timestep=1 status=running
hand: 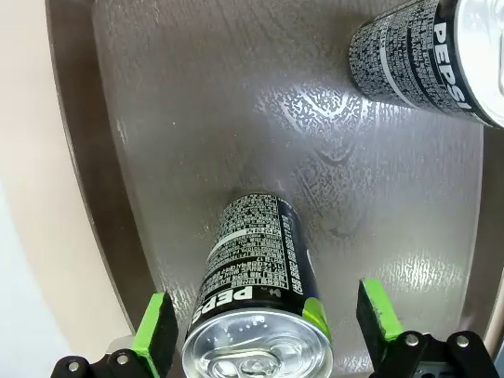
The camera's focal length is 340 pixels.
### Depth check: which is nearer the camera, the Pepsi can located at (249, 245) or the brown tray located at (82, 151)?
Pepsi can

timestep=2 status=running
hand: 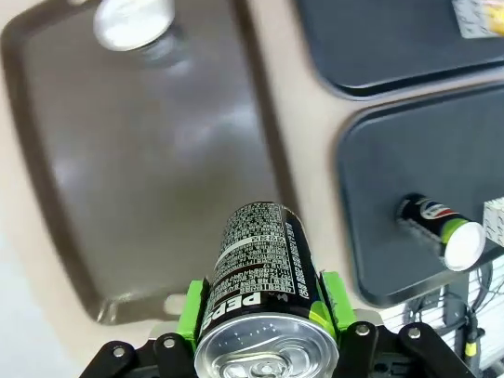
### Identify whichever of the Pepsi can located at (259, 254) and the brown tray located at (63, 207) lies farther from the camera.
brown tray

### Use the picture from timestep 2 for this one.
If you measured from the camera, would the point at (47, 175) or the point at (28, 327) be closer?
point at (47, 175)

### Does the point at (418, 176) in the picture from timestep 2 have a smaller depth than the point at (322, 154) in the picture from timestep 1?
No

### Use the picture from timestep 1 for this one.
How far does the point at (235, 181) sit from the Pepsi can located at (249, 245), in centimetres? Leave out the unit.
6.7

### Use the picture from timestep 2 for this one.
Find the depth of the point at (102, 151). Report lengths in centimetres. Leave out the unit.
34.9

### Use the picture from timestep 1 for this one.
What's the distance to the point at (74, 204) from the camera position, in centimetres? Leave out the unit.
21.2

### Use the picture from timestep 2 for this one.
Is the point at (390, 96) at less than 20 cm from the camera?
No

